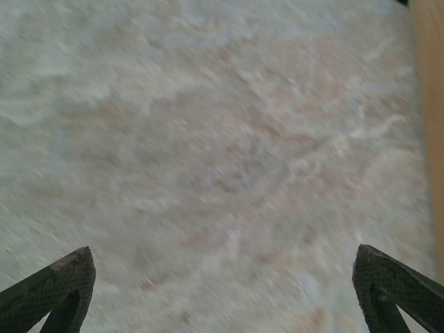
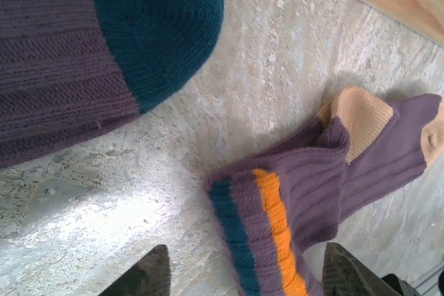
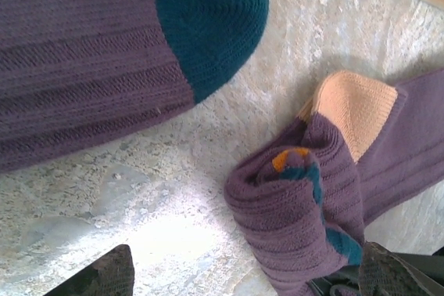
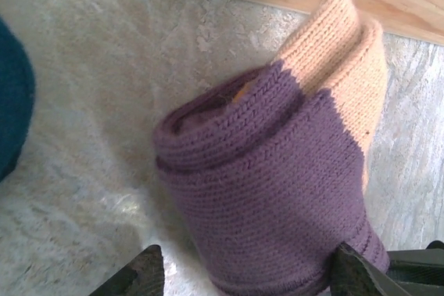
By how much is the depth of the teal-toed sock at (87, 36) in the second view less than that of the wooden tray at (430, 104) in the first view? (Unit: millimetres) 223 millimetres
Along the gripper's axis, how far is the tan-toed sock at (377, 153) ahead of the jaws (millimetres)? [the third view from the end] 135 millimetres
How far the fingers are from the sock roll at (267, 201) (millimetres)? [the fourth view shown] 27 millimetres
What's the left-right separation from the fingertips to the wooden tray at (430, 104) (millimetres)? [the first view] 238 millimetres to the right
